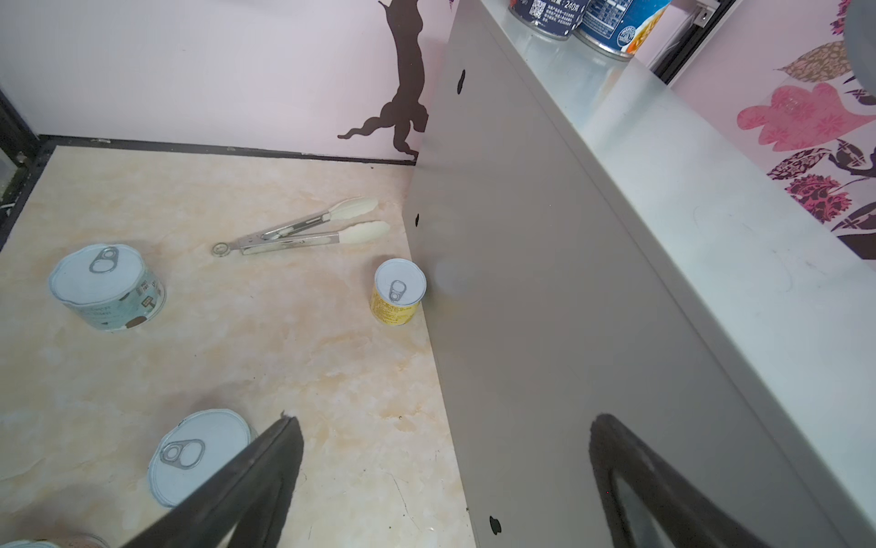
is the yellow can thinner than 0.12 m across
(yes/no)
Yes
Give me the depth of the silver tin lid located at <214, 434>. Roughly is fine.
0.28 m
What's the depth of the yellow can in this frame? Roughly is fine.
0.44 m
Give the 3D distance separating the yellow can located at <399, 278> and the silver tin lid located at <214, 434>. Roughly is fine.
0.25 m
